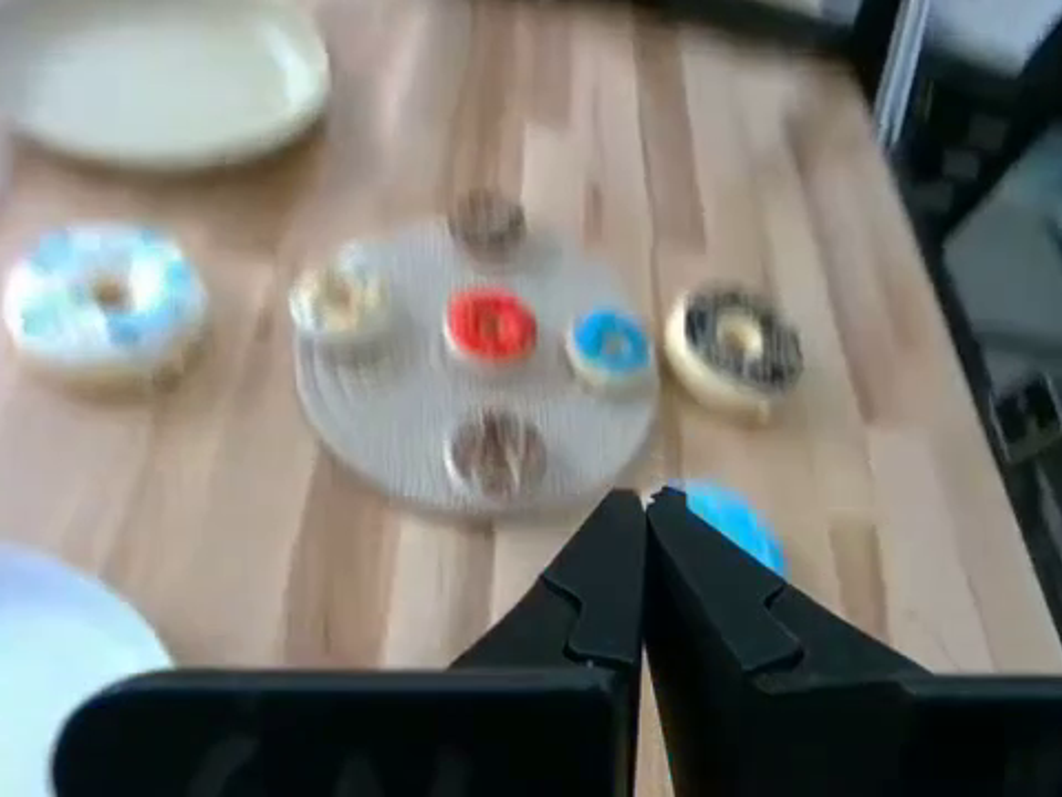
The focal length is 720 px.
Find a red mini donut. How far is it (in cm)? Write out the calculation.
Position in the image: (487, 317)
Endpoints: (448, 325), (534, 325)
Apparent span = 534 - 448 = 86 px
Actual span ~ 4.7 cm
Distance from the camera = focal length * actual span / apparent span = 720 * 4.7 / 86 = 39.3 cm
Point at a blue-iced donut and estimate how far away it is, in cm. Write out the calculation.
Position in the image: (607, 342)
Endpoints: (567, 349), (651, 349)
Apparent span = 651 - 567 = 84 px
Actual span ~ 4.8 cm
Distance from the camera = focal length * actual span / apparent span = 720 * 4.8 / 84 = 41.1 cm
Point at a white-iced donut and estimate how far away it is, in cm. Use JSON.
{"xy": [105, 291], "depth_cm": 33.7}
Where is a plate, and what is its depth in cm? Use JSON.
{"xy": [144, 85], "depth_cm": 44.6}
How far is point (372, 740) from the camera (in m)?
0.035
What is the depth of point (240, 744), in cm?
3.5
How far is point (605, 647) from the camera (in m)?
0.061
